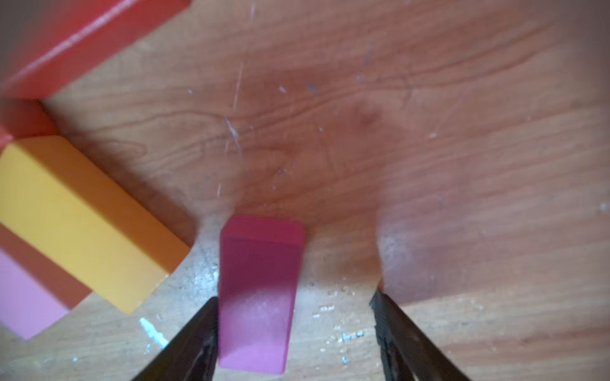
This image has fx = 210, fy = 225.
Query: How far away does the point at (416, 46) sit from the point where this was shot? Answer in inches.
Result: Close to 2.8 in.
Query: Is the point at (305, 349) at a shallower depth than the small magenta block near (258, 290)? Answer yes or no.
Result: No.
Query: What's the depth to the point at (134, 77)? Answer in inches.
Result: Around 2.9 in.
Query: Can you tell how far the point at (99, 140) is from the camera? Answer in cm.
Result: Looks like 8.0 cm.
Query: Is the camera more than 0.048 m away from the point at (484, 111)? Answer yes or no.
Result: Yes.
